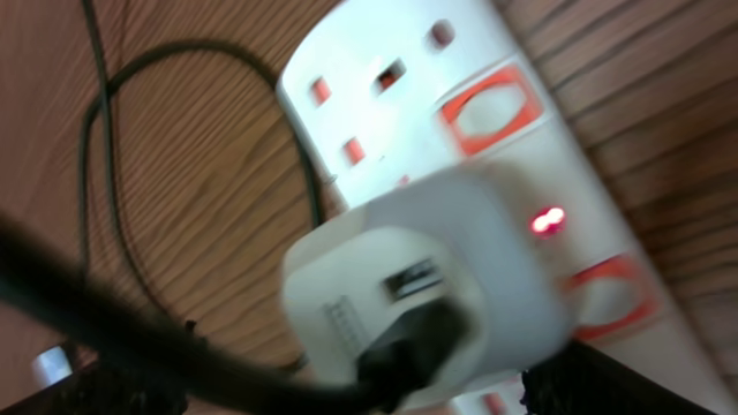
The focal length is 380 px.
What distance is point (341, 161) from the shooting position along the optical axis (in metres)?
0.119

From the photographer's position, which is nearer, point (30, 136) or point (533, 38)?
point (533, 38)

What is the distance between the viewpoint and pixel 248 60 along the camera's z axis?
161 mm

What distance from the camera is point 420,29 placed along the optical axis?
0.099 m

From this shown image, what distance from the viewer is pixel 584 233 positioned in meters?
0.091

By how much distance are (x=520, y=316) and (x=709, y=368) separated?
0.059 meters

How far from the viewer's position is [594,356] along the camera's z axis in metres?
0.074

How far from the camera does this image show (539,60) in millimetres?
107

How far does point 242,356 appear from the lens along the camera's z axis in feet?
0.694

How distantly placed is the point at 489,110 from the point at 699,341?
86mm

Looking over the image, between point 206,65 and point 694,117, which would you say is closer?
point 694,117

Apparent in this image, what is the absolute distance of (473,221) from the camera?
0.232ft

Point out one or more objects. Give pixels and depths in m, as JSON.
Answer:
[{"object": "socket", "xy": [392, 69], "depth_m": 0.104}, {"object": "small red light", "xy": [548, 217], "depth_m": 0.092}, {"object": "white adapter", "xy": [427, 277], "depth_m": 0.074}, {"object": "black plug", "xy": [409, 339], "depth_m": 0.059}]

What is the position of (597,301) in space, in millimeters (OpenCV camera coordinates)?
(57, 23, 91)

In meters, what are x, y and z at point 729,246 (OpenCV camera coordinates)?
(0.092, 0.010, 0.094)

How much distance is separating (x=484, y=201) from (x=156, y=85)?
19.7 cm

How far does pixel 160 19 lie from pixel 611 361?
0.745 ft

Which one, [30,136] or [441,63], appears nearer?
[441,63]
